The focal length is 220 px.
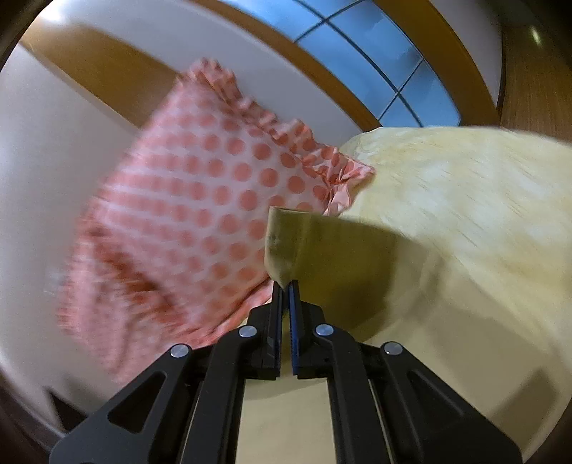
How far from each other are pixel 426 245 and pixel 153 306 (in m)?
0.49

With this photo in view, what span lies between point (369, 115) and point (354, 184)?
13.96 inches

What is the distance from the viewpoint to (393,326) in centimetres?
13.5

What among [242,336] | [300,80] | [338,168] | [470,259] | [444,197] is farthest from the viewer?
[300,80]

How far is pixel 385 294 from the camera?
156 mm

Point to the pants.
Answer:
(286, 246)

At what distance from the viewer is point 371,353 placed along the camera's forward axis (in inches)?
2.63

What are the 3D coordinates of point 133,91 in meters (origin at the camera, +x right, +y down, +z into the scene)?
(-0.385, -0.360, 0.354)

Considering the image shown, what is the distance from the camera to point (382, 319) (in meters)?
0.15

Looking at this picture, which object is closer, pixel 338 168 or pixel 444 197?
pixel 444 197

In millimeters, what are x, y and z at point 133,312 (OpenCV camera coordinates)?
(-349, 172, 386)

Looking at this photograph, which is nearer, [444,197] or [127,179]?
[444,197]

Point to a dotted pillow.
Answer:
(200,214)

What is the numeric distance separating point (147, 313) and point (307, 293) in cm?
42.6

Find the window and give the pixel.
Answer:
[375,61]

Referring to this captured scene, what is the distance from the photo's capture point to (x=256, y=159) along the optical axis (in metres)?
0.33

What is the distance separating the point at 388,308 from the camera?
14.8 cm

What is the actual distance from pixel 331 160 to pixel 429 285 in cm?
24.9

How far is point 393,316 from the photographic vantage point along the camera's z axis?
140 millimetres

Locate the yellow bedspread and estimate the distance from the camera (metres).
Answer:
[465, 200], 0.136 metres

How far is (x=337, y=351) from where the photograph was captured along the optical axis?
64 millimetres
